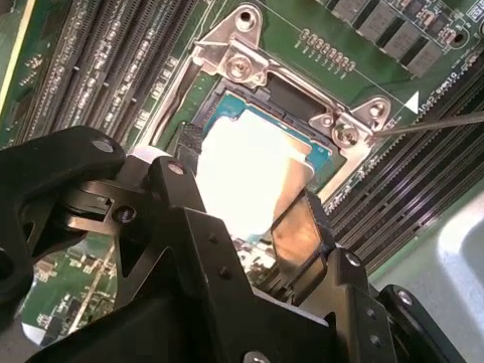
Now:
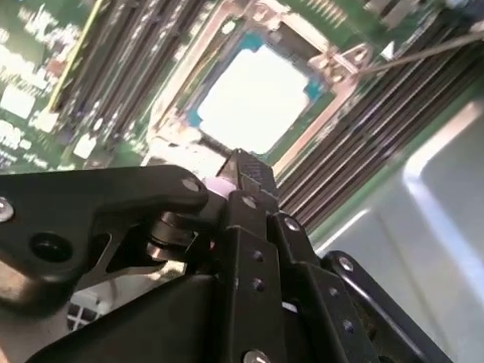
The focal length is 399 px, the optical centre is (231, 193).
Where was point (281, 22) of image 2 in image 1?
[270, 75]
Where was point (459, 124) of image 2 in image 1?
out of view
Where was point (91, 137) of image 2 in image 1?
hidden
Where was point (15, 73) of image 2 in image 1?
out of view
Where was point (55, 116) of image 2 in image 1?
out of view
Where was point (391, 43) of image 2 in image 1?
[417, 94]
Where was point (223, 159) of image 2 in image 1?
hidden
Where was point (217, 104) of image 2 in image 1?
hidden
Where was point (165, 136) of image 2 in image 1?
hidden
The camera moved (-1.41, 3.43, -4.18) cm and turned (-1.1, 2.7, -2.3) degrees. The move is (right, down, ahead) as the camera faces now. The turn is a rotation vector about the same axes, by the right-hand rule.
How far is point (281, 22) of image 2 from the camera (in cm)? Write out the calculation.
Same point in image 1: (270, 75)
Lens distortion: small
Without the rotation = (270, 75) rotated by (1.1, -2.7, 2.3) degrees = (256, 68)
Parallax in y = 68 - 22 = 46 px
Pixels from centre = 68 - 193 = -125 px
Depth = (focal length * move down - pixels from centre * move ahead) / parallax = (399 * 3.43 - (-125) * (-4.18)) / 46 = (1368.57 - 522.5) / 46 = 846.07 / 46 = 18.4 cm
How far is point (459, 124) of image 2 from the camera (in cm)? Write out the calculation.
Same point in image 1: out of view, so can't triangulate
Estimated depth ~ 20.4 cm
